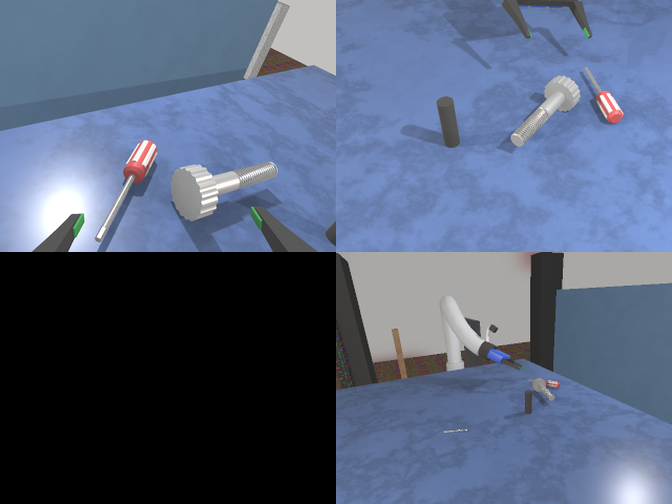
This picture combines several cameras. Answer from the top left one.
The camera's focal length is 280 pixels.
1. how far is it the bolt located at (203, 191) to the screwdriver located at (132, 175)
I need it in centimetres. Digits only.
7.2
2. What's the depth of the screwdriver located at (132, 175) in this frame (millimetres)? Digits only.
270
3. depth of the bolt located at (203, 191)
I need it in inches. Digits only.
9.3
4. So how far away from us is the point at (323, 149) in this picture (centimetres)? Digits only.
44.8
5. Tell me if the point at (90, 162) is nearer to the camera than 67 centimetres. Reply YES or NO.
YES
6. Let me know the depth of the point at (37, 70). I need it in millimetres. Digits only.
519
